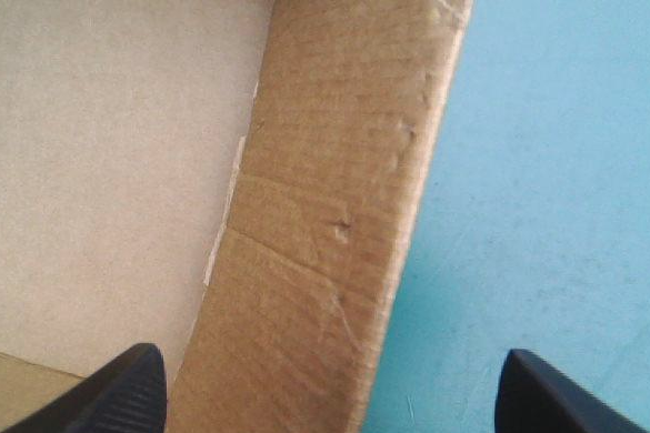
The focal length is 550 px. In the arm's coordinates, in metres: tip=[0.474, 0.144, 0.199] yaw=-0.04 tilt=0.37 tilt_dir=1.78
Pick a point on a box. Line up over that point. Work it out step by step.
Box: pixel (122, 197)
Where the gripper would land: (332, 382)
Error right in the picture ≈ -0.099 m
Error up in the picture ≈ 0.049 m
Picture right, in the arm's axes = (cos(yaw), sin(yaw)) = (cos(-0.04), sin(-0.04)) = (0.999, -0.040)
Picture up, in the arm's axes = (-sin(yaw), cos(yaw)) = (0.040, 0.999)
Move = error right × picture right + error up × picture up = -0.099 × (0.999, -0.040) + 0.049 × (0.040, 0.999) = (-0.097, 0.053) m
Goal = tip + move = (0.474, 0.144) + (-0.097, 0.053) = (0.377, 0.197) m
Length of the move = √((-0.097)² + 0.053²) = 0.111 m
Lined up before the move (within 0.02 m)? 0.111 ≥ 0.02, so no
